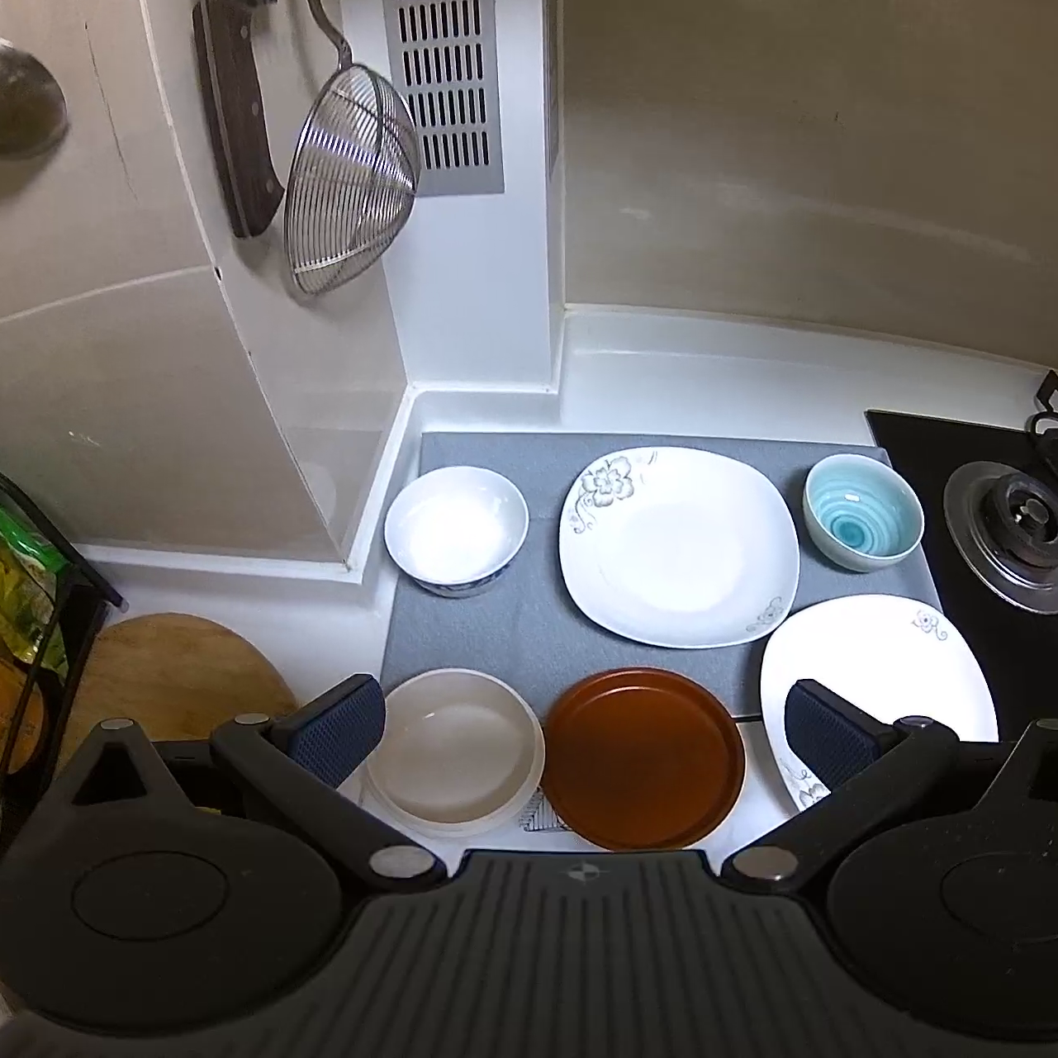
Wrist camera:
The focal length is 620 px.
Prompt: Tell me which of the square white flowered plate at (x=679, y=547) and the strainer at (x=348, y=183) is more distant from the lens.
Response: the square white flowered plate

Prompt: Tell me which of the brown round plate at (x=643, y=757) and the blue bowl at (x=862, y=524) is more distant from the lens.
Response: the blue bowl

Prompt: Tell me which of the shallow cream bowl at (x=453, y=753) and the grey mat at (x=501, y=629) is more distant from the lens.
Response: the grey mat

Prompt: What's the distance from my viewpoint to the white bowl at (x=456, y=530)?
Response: 51.0 centimeters

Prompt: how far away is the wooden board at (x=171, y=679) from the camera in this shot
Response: 44.5 centimeters

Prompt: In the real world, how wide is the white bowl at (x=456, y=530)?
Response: 11.7 centimeters

